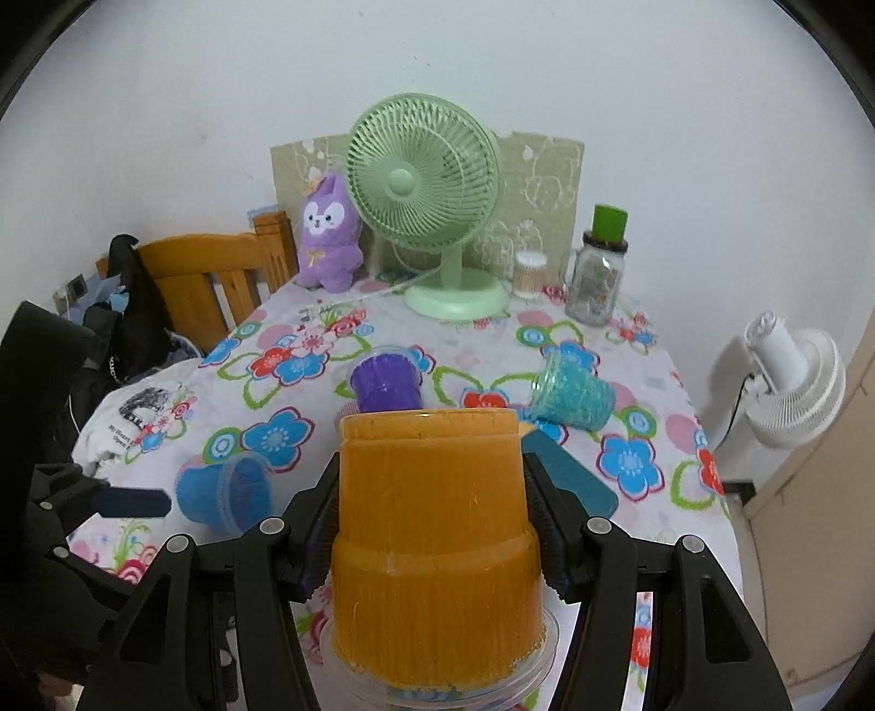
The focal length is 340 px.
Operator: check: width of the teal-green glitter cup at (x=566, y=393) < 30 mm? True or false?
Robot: false
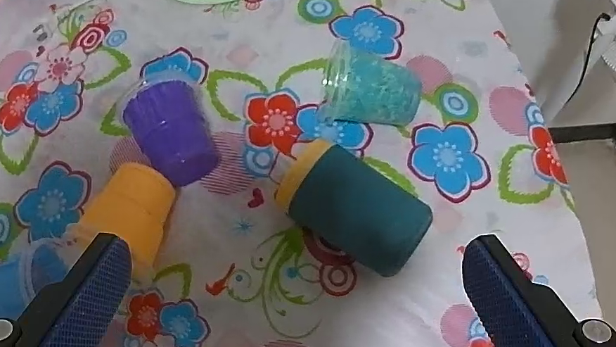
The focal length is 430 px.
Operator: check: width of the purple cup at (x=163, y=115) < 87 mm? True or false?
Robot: true
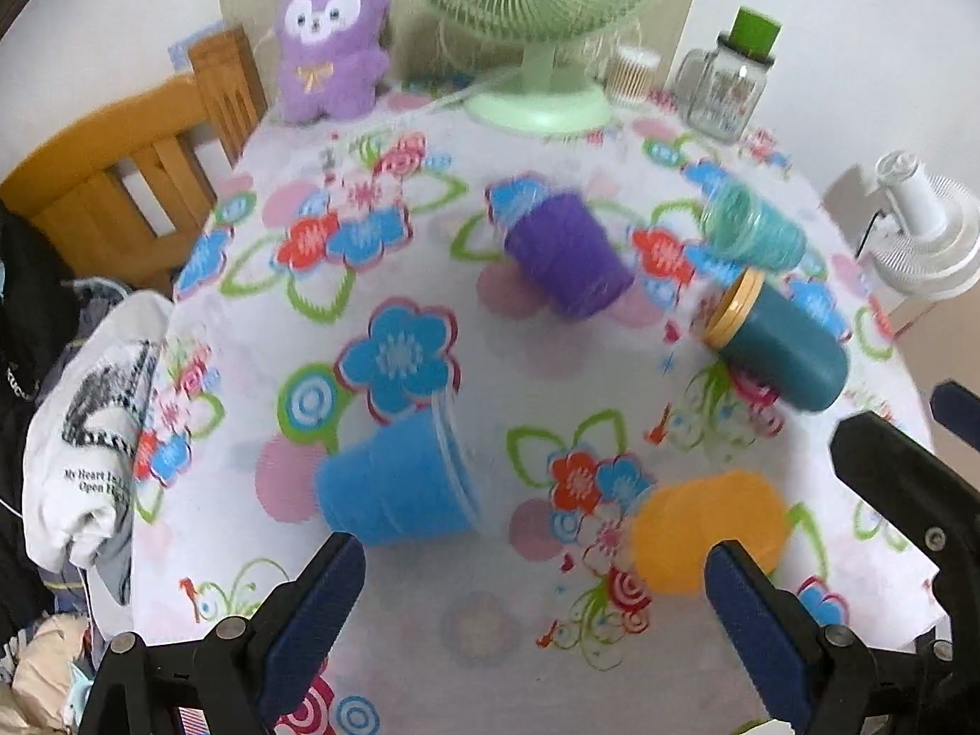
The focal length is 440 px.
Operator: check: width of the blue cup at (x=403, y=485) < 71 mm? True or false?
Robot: true
